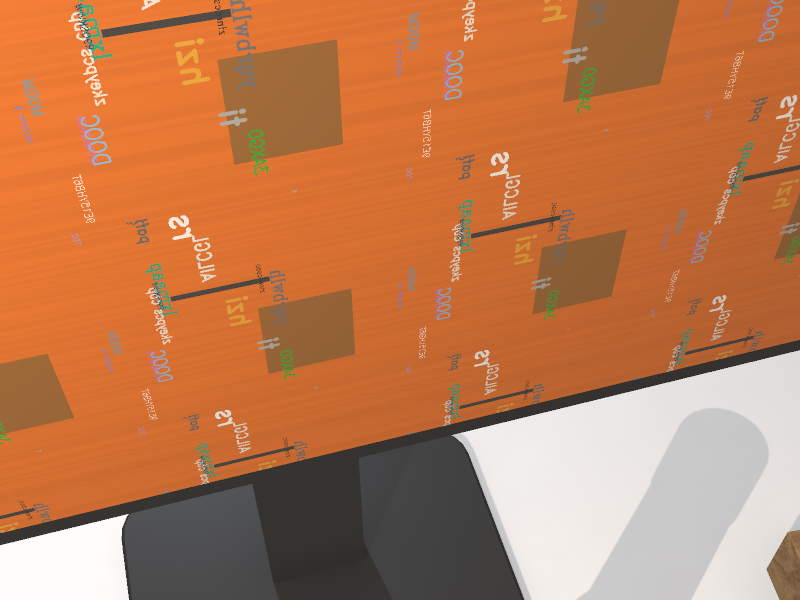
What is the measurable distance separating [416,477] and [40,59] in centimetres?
41.3

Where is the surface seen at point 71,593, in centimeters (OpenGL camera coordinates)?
(-19.4, -17.3, -62.3)

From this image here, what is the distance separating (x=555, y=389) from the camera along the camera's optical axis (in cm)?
52.4

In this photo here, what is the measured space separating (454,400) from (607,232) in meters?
0.116

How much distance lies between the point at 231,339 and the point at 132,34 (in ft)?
0.490

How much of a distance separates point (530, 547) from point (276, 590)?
0.507 ft

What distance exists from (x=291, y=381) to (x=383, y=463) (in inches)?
8.78

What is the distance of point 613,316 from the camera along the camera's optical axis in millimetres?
491

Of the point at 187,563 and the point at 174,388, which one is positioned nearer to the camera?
the point at 174,388

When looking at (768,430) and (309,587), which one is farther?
(768,430)

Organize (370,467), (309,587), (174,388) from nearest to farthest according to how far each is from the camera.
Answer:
(174,388)
(309,587)
(370,467)

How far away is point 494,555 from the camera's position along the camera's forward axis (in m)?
0.627

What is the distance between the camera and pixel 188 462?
0.483 meters

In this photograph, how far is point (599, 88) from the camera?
381 mm

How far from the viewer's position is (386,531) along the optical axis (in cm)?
63.8

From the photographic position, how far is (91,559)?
0.637 metres

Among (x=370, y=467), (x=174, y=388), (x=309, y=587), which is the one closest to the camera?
(x=174, y=388)

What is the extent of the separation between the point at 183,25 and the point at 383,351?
0.189 meters

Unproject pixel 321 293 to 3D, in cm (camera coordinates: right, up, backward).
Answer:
(-3.1, 0.3, -42.2)

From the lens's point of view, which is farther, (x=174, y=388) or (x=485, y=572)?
(x=485, y=572)

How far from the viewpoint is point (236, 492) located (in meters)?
0.655

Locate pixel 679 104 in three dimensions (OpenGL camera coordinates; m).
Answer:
(0.105, 0.074, -0.398)

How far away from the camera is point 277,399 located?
46.6cm
